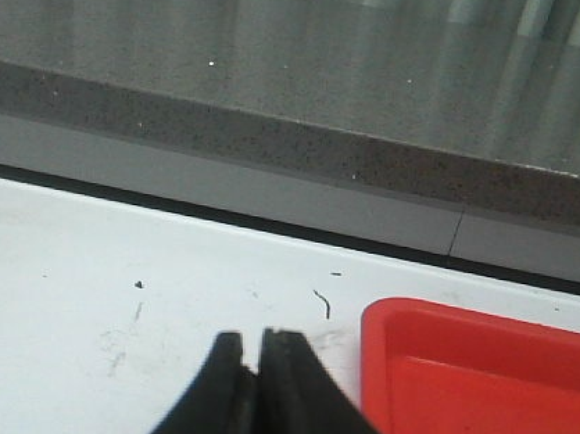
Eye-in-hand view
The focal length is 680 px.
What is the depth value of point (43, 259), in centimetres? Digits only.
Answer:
45.6
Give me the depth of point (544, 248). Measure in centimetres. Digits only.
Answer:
54.6
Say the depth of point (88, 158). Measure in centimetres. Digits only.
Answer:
54.9
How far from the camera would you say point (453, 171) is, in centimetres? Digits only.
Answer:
51.8
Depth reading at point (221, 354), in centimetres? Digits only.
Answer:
11.2
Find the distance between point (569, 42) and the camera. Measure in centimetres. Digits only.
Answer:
112.5
